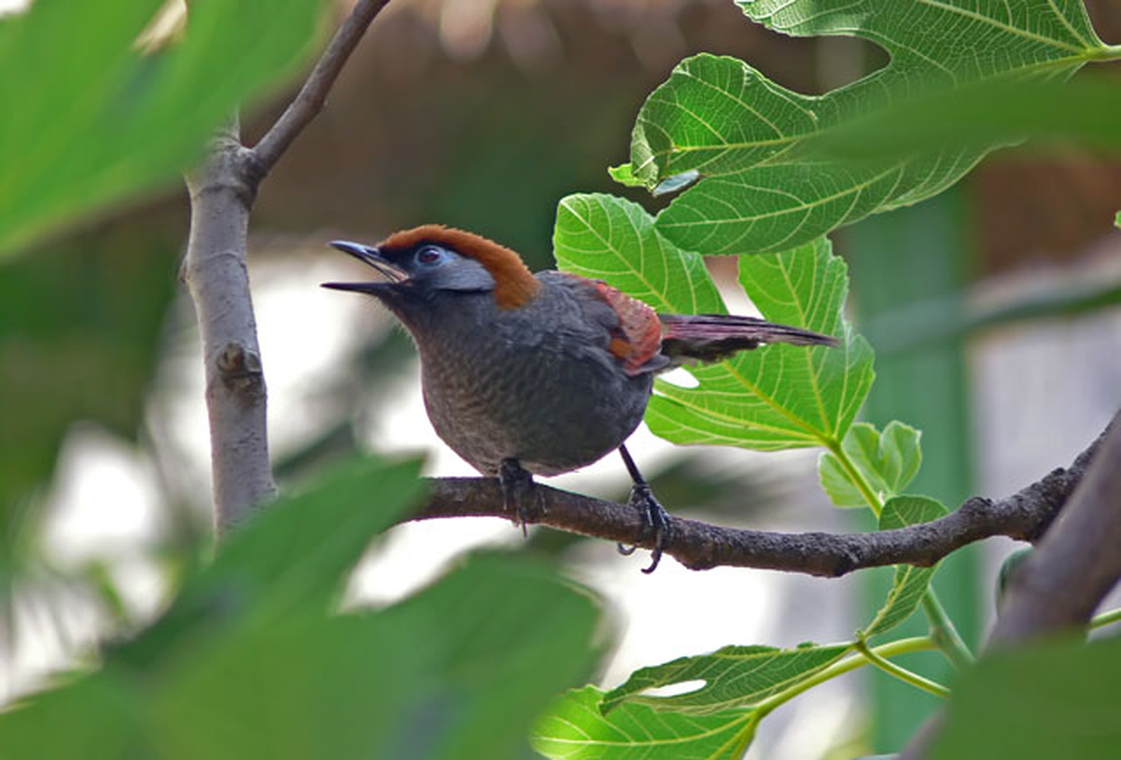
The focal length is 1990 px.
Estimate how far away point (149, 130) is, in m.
0.402
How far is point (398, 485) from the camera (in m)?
0.420
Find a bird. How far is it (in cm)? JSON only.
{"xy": [540, 358], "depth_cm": 91.3}
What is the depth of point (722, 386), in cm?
72.8
